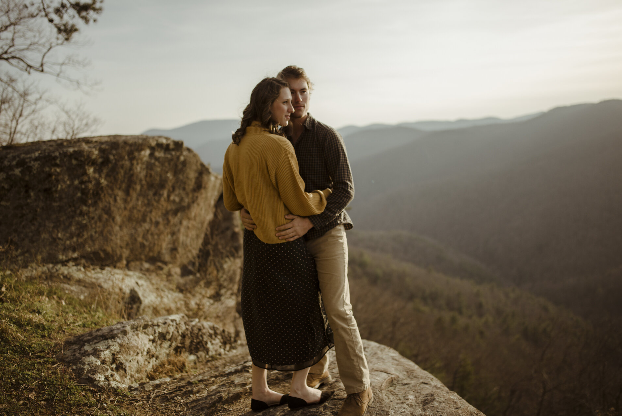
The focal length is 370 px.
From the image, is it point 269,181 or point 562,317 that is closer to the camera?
point 269,181

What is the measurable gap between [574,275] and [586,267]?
10.2 feet

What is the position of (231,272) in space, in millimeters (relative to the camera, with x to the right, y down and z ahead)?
(-1595, 1286, 7480)

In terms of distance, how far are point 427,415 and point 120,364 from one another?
2527 millimetres

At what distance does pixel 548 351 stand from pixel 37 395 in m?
41.1

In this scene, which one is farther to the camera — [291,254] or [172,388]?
[172,388]

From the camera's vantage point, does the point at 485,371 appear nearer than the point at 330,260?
No

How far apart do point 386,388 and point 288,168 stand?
2.05 metres

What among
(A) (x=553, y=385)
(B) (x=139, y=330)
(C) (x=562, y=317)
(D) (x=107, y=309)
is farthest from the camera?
(C) (x=562, y=317)

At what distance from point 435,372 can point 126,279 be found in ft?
71.0

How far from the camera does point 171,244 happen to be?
21.1 feet

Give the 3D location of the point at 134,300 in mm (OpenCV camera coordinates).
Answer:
(-2411, 1257, 5060)

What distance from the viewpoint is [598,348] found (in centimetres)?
2995

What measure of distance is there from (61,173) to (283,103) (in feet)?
12.4

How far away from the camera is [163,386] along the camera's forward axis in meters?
3.27

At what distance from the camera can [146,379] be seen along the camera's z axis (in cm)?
335

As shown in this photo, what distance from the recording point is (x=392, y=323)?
30.6 m

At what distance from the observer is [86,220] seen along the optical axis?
498 centimetres

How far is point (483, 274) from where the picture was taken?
67.9 m

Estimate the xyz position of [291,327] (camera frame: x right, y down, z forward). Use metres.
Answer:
(-0.14, 0.84, 2.64)

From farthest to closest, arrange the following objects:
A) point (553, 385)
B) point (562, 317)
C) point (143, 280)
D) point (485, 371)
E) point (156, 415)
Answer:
1. point (562, 317)
2. point (485, 371)
3. point (553, 385)
4. point (143, 280)
5. point (156, 415)

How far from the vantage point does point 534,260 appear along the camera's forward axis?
7417 cm

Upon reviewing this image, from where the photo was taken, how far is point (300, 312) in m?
2.61
